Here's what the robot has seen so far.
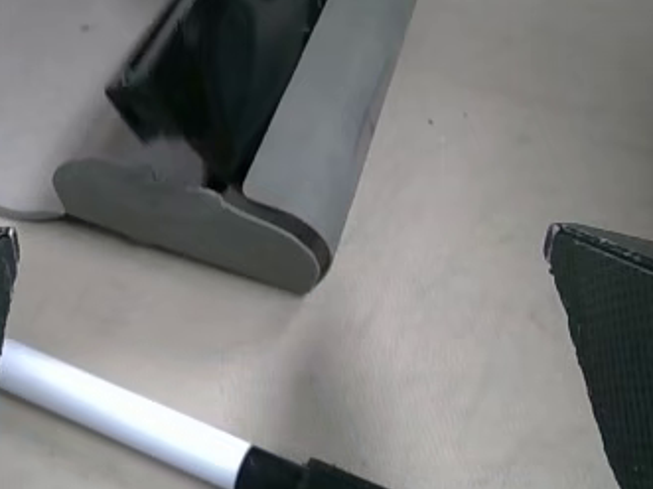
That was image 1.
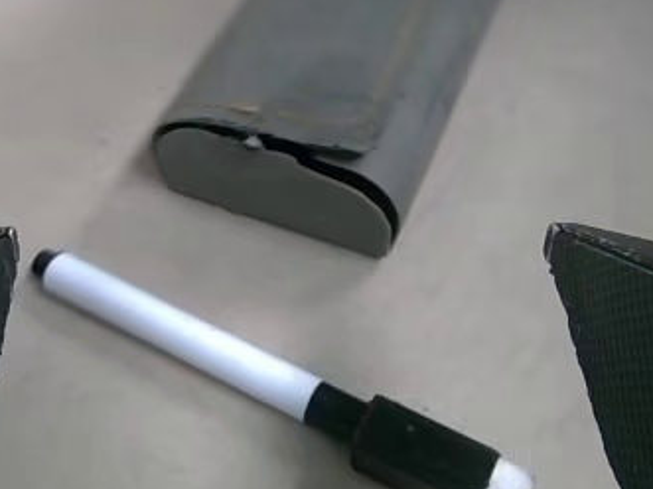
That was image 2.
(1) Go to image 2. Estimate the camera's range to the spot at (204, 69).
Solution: Approx. 177 mm
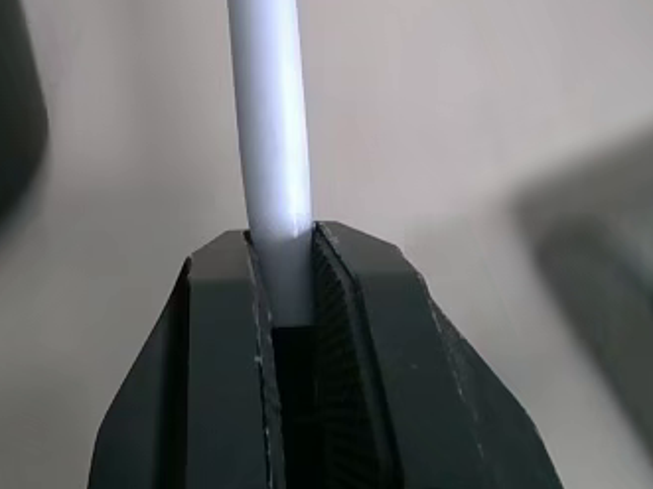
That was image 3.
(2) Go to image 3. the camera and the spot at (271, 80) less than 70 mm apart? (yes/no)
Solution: No
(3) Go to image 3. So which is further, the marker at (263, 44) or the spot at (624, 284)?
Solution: The spot at (624, 284)
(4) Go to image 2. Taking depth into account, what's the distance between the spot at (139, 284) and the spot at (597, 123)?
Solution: Approx. 116 mm
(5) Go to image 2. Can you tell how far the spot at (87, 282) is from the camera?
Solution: Approx. 167 mm
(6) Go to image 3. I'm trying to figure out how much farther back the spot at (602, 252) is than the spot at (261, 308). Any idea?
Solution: Approx. 67 mm
